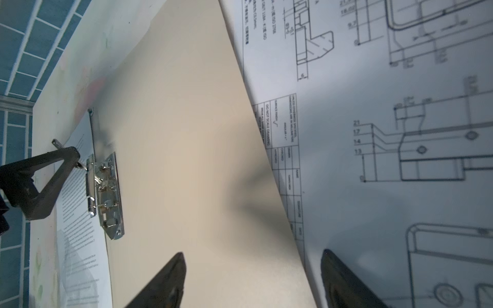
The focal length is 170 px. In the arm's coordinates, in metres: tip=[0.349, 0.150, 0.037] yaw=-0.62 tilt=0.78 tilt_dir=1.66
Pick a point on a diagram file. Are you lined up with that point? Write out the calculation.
Diagram file: at (400, 133)
Where the gripper would land, going straight down: (267, 244)
Gap right in the image ~ 0.072 m
Gap up in the image ~ 0.061 m
Image right, in the arm's axes = (cos(yaw), sin(yaw)) = (cos(-0.62), sin(-0.62)) = (0.814, -0.581)
Image up, in the arm's axes = (-sin(yaw), cos(yaw)) = (0.581, 0.814)
Move = gap right * image right + gap up * image up = 0.072 * (0.814, -0.581) + 0.061 * (0.581, 0.814) = (0.094, 0.008) m
Target = tip + move = (0.349, 0.150) + (0.094, 0.008) = (0.443, 0.158) m
Distance to move = sqrt(0.094**2 + 0.008**2) = 0.094 m
Lined up (within 0.02 m)? 0.094 >= 0.02, so no
